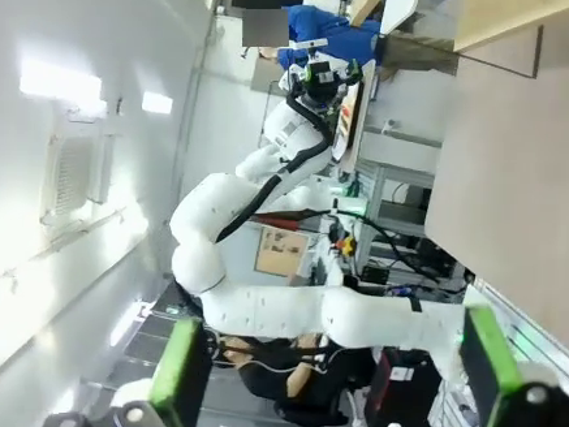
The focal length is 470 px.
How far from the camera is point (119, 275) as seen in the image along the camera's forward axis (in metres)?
4.037

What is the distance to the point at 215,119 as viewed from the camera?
5279 mm

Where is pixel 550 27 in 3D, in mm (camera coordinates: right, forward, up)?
(446, 656, 311)

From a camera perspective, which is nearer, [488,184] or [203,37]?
[488,184]

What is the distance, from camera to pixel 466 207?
929 millimetres

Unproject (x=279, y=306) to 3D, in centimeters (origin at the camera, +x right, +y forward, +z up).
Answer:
(-1.2, 96.4, -19.4)

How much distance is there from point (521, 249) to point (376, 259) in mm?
1955

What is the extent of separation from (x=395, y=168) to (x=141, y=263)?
10.149 feet

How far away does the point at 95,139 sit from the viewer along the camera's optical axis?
312.4 cm

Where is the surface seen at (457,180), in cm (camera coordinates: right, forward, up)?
(38.7, 99.8, 7.3)

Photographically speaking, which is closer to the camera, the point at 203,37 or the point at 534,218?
the point at 534,218

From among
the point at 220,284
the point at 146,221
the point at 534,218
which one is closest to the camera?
the point at 534,218

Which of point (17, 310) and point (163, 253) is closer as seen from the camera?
point (17, 310)

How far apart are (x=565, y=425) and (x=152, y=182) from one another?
487.6 centimetres

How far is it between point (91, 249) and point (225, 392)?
6.084ft

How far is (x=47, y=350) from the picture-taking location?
2836mm

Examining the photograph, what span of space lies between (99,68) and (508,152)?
9.427ft

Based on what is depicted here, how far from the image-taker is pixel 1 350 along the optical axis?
2.202 metres

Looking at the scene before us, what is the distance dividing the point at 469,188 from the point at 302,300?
42.2 centimetres

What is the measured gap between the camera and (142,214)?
4.478m

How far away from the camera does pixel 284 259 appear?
11.224ft

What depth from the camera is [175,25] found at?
427.0 cm

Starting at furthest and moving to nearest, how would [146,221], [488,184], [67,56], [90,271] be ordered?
[146,221] → [90,271] → [67,56] → [488,184]
